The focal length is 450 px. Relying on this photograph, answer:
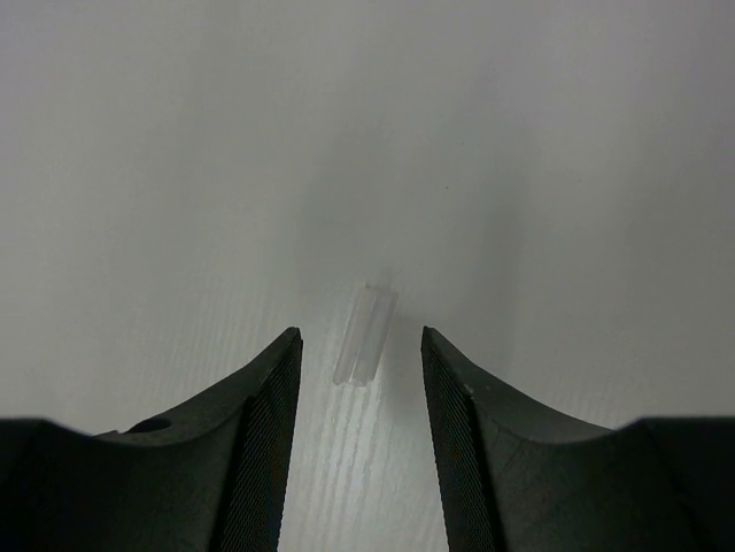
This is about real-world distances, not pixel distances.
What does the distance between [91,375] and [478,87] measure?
0.767ft

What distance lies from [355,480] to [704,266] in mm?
158

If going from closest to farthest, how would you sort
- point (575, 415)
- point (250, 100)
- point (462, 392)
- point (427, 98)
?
point (462, 392), point (575, 415), point (427, 98), point (250, 100)

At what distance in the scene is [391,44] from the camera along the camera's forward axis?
0.196 meters

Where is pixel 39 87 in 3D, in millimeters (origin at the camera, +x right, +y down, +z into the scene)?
(-183, -106, 250)

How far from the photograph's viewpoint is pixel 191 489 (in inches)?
2.24

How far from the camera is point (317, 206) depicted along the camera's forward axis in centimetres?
20.1

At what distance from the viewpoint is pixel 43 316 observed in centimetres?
24.2

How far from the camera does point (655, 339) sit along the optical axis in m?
0.163

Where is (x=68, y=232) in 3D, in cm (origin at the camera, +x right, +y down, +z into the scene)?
(-16.0, -2.4, 24.0)

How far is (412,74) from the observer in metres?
0.192

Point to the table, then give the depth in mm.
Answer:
(172,138), 224 mm

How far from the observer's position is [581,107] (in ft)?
0.569

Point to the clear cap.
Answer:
(365, 335)

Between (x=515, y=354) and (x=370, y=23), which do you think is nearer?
(x=515, y=354)

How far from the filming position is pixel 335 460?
0.634 ft

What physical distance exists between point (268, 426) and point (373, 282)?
103 millimetres

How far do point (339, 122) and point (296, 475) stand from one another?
0.517ft

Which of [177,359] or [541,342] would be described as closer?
[541,342]
